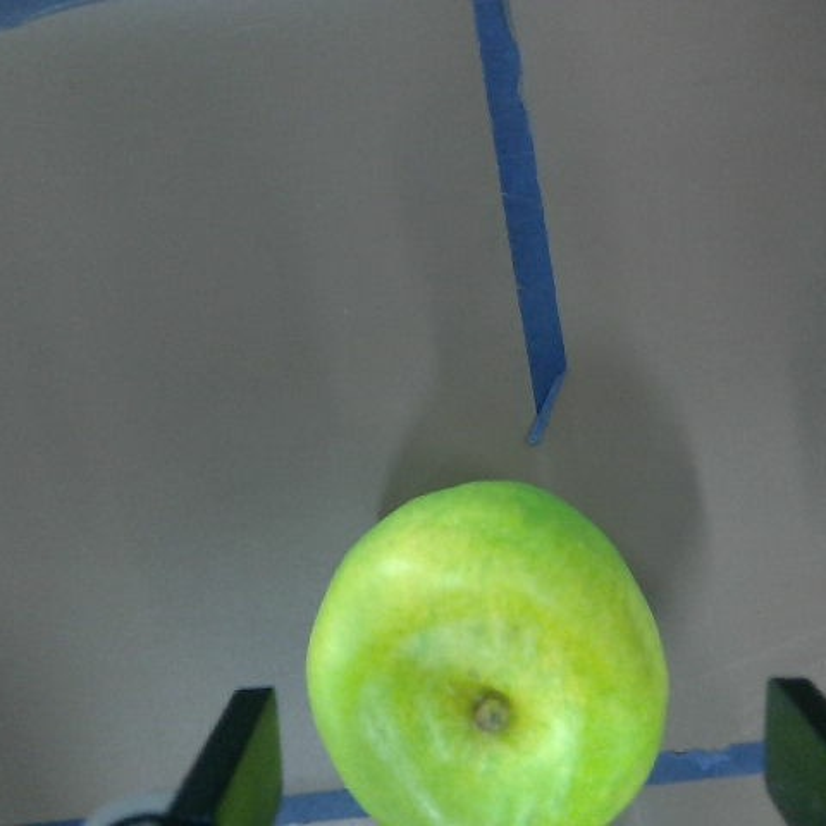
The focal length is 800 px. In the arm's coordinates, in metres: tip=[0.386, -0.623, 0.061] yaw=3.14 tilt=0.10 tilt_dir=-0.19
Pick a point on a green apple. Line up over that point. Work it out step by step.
Green apple: at (491, 675)
Spot straight below the gripper: (516, 700)
Error right in the picture ≈ -0.005 m
Error up in the picture ≈ 0.005 m
Picture right, in the arm's axes = (cos(yaw), sin(yaw)) = (cos(3.14), sin(3.14)) = (-1.000, 0.002)
Picture up, in the arm's axes = (-sin(yaw), cos(yaw)) = (-0.002, -1.000)
Move = error right × picture right + error up × picture up = -0.005 × (-1.000, 0.002) + 0.005 × (-0.002, -1.000) = (0.005, -0.005) m
Target = tip + move = (0.386, -0.623) + (0.005, -0.005) = (0.391, -0.628) m
Length of the move = √(0.005² + (-0.005)²) = 0.007 m
Lined up before the move (within 0.02 m)? 0.007 < 0.02, so yes
